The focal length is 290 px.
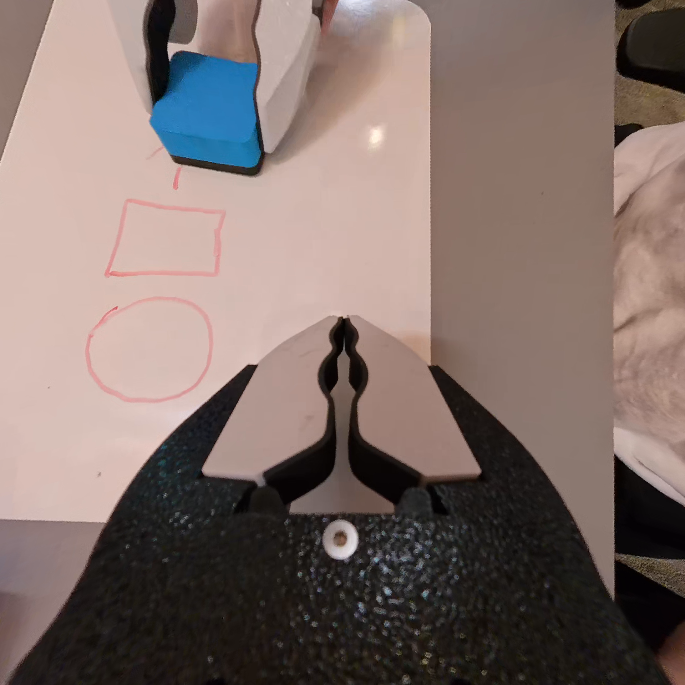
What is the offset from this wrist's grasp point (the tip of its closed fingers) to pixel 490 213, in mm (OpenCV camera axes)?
(88, -65, 26)

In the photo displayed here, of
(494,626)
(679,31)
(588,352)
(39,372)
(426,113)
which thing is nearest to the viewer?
(494,626)

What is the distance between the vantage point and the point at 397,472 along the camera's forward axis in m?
0.065

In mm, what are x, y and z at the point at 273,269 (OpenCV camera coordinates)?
(-37, -39, 152)

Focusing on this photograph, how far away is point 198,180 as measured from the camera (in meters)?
0.159

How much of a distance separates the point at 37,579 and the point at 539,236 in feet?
0.968

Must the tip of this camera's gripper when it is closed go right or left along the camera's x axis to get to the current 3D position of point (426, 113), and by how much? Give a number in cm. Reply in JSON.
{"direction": "right", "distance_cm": 5.3}

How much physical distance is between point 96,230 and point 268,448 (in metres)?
0.160

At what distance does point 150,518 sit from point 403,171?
0.628ft

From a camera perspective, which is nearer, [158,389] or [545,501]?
[545,501]

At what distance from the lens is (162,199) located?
0.508 feet

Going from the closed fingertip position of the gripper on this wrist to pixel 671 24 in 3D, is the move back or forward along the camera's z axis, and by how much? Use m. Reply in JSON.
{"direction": "forward", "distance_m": 0.139}

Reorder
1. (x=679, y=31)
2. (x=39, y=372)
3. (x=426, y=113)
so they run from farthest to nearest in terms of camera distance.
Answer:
1. (x=679, y=31)
2. (x=426, y=113)
3. (x=39, y=372)

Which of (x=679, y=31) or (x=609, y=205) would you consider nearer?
(x=609, y=205)

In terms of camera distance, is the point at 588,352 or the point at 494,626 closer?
the point at 494,626

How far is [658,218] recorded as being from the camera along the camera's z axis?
7.87 inches

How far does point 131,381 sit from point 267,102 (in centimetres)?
14.6

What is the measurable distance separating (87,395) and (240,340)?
7.3cm

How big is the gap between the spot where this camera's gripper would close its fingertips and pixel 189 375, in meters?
0.078

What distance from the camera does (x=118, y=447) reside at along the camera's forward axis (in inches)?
5.16

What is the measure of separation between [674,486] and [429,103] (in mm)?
311

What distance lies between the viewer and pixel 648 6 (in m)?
1.268

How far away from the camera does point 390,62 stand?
0.184m

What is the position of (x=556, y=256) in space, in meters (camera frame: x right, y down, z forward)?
(0.124, -0.050, 0.167)

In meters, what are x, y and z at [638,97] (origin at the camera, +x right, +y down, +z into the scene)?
(1.210, -1.000, 1.173)

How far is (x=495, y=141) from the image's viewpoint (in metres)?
0.179

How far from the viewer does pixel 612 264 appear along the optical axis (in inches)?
6.62
